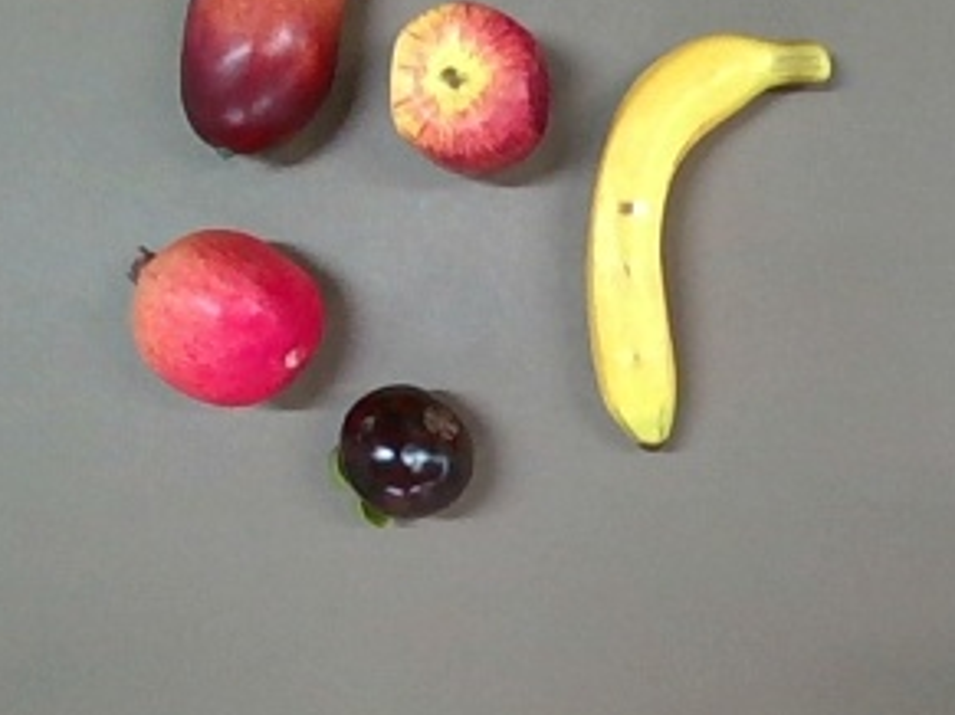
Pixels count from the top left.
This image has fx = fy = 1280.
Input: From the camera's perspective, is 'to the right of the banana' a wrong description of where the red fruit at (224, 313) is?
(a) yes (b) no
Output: (a) yes
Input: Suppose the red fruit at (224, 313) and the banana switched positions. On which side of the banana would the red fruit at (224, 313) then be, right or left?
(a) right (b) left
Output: (a) right
